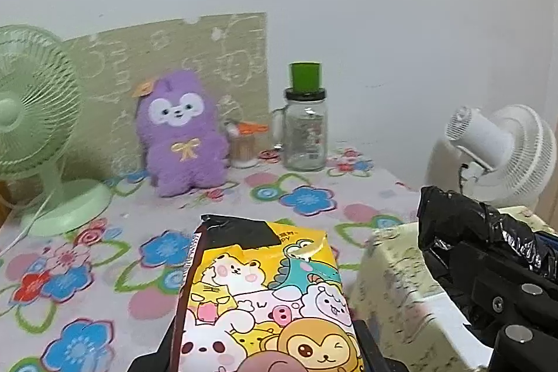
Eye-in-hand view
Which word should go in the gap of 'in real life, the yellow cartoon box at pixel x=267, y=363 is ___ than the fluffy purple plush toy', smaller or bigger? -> Smaller.
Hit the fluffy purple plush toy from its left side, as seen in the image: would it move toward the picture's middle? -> Yes.
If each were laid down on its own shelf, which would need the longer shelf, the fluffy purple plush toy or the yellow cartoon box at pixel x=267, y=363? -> The fluffy purple plush toy.
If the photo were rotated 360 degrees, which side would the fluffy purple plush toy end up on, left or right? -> Left.
